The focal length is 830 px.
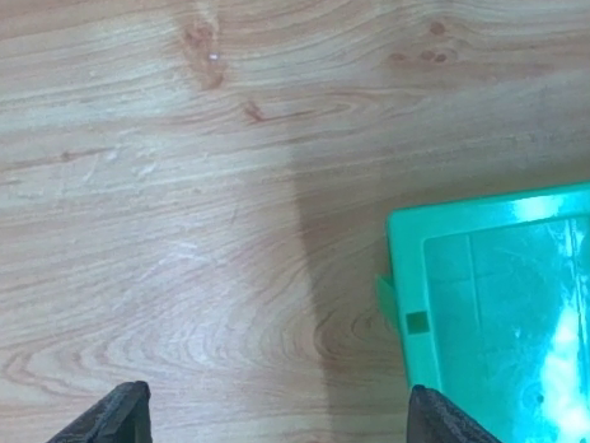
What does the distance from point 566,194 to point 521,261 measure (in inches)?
3.24

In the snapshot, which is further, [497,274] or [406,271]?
[497,274]

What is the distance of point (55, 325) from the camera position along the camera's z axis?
1.102 ft

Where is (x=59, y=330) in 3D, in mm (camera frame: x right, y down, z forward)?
(-97, 45, 336)

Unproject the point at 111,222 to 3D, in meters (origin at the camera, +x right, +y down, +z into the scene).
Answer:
(-0.074, 0.001, 0.334)

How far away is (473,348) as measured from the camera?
336 millimetres

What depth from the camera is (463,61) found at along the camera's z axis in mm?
332

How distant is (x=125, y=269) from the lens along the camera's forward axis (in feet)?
1.100

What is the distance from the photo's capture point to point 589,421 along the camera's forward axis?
33.9cm

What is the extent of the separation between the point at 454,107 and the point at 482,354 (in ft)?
0.328

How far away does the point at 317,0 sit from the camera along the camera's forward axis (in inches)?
13.02

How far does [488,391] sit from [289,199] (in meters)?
0.114

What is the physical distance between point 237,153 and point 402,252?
10.2cm

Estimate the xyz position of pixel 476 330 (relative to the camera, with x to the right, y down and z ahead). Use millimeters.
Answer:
(74, 45, 336)

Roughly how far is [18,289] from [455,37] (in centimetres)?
20.2

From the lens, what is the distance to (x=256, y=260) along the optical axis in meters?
0.336

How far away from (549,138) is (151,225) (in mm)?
163

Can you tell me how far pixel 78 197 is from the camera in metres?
0.334

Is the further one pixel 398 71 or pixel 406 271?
pixel 398 71

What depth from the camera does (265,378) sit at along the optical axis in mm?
338
